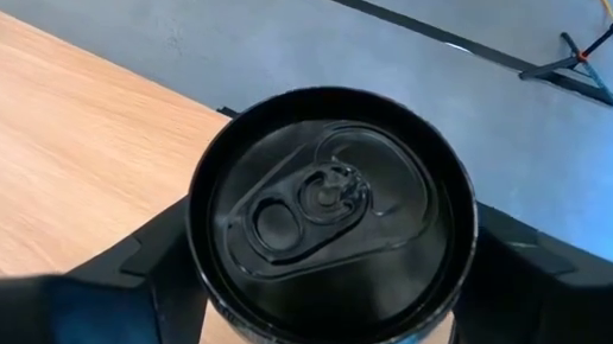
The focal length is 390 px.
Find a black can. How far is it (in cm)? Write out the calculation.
Position in the image: (334, 216)
Endpoints: (187, 222), (476, 222)
Apparent size = 476 - 187 = 289 px
Physical size ≈ 6.0 cm
Depth = focal length * physical size / apparent size = 390 * 6.0 / 289 = 8.1 cm
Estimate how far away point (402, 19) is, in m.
1.70
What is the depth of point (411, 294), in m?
0.07
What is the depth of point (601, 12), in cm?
183.8
